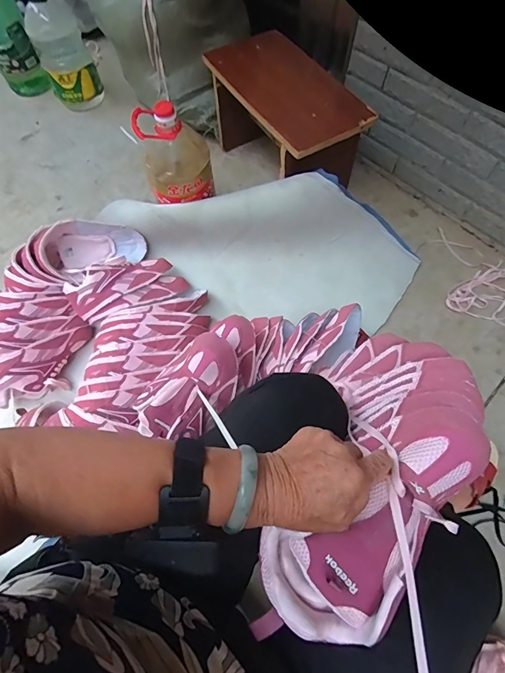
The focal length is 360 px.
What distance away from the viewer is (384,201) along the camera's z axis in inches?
42.31

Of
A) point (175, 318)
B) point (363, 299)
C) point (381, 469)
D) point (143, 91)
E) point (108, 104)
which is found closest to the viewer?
point (381, 469)

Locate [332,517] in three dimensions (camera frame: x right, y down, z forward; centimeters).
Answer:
(6.1, 13.8, 27.8)

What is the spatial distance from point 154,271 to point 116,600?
2.358 ft

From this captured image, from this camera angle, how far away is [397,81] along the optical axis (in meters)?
0.937

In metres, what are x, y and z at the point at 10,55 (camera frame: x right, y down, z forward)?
(-0.818, -0.952, 1.233)

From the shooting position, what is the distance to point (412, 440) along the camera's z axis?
0.348m

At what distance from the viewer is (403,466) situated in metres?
0.328

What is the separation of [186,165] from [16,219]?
635 mm

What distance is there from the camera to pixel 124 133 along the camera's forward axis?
1.221m

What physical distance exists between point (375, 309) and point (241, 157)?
26.01 inches

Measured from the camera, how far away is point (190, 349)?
0.670 meters

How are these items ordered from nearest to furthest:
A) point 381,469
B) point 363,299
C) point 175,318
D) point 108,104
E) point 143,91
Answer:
point 381,469
point 175,318
point 363,299
point 143,91
point 108,104

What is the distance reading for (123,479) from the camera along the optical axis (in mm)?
254

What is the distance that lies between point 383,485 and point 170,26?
1.200 meters

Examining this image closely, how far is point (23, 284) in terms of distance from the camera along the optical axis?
33.68 inches

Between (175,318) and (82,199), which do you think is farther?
(82,199)

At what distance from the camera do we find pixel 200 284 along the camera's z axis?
0.985 meters

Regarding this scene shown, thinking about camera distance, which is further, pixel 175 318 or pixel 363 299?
pixel 363 299

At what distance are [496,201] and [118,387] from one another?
1019mm

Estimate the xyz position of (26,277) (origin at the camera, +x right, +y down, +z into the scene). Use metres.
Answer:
(-0.531, -0.138, 0.856)

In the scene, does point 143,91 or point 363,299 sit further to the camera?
point 143,91
